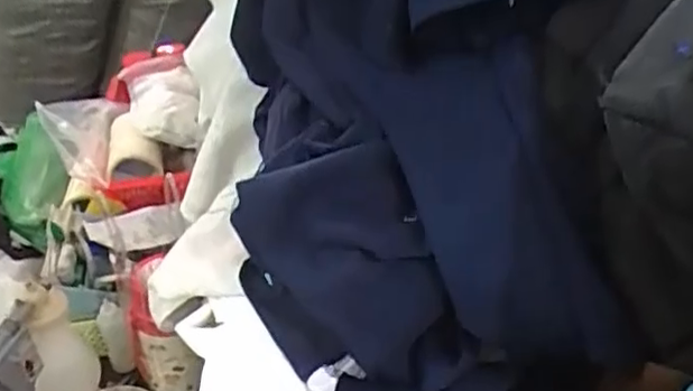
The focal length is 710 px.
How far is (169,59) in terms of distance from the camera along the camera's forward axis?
148.1cm

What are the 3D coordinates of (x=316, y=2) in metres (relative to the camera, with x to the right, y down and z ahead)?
(-0.028, -0.178, 0.658)

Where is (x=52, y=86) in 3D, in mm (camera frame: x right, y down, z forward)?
(-1111, -411, 2622)

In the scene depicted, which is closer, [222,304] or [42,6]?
[222,304]

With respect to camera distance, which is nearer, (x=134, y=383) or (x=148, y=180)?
(x=134, y=383)

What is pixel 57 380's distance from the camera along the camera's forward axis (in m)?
1.005

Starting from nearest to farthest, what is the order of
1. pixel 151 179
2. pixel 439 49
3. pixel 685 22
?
pixel 685 22 → pixel 439 49 → pixel 151 179

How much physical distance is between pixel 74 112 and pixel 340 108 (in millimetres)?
986

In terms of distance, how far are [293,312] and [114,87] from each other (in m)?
1.135

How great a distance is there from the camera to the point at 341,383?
52.6cm

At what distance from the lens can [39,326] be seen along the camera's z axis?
3.142 ft

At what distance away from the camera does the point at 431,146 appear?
19.44 inches

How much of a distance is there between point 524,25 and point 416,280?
7.96 inches

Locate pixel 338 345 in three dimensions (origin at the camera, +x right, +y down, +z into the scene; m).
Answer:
(-0.006, 0.111, 0.522)

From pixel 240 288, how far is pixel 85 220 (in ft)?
2.233

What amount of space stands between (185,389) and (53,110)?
0.661 metres

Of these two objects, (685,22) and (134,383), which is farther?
(134,383)

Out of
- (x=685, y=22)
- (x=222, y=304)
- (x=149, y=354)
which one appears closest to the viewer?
(x=685, y=22)

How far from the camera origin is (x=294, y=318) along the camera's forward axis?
0.538m

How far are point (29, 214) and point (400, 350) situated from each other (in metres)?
1.169

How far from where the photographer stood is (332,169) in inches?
19.48

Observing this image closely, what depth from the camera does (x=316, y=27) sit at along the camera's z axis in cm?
66.5

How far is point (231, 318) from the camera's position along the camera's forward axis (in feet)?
1.926
